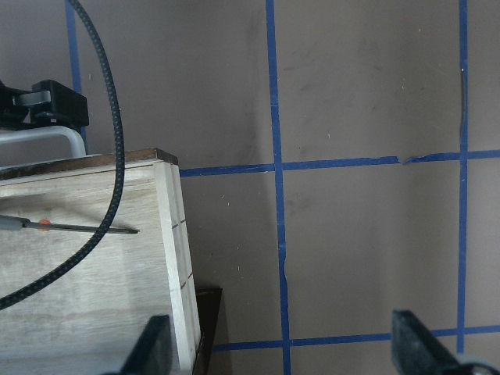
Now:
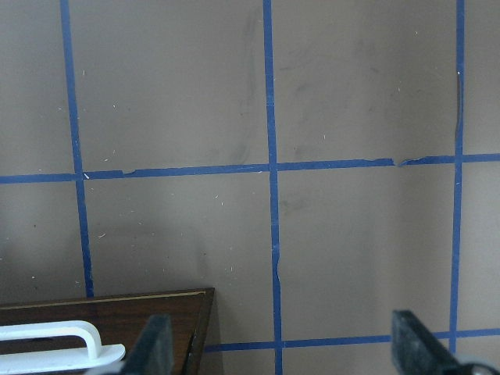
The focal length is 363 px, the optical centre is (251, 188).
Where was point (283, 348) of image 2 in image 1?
[291, 347]
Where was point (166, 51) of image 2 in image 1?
[170, 53]
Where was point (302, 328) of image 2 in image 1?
[310, 327]
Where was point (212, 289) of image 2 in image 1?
[220, 289]
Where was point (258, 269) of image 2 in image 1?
[264, 269]
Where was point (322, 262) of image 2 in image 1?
[328, 260]
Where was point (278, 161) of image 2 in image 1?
[283, 160]
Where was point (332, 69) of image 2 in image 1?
[335, 69]
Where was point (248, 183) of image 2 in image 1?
[254, 183]
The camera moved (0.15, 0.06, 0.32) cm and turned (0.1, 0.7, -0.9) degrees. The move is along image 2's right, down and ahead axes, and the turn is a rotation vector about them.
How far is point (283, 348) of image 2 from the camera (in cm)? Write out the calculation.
Same point in image 1: (291, 347)
Lens distortion: small
With the camera's turn undone = (291, 347) rotated by (-0.1, -0.7, 0.9) degrees = (284, 348)
Shift in x = 284 - 283 = 1 px, too small to triangulate
Depth by eye ≈ 49.1 cm
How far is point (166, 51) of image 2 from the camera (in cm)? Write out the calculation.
Same point in image 1: (170, 53)
Lens distortion: small
With the camera's turn undone = (170, 53) rotated by (-0.1, -0.7, 0.9) degrees = (168, 52)
Shift in x = 168 - 166 = 2 px, too small to triangulate
Depth by eye ≈ 43.9 cm
